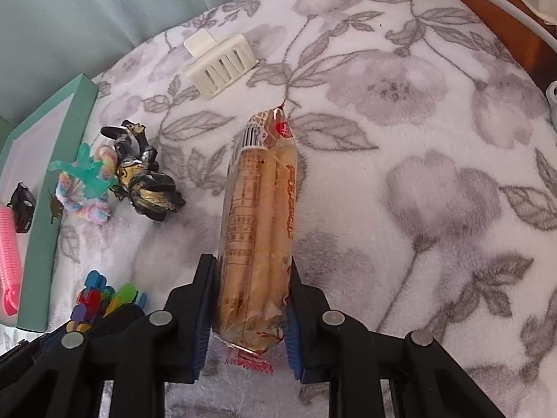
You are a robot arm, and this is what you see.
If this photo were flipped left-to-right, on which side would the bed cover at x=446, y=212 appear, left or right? Left
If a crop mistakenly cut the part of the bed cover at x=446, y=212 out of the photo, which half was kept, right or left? Left
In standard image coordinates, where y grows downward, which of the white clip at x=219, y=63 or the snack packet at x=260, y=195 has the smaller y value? The white clip
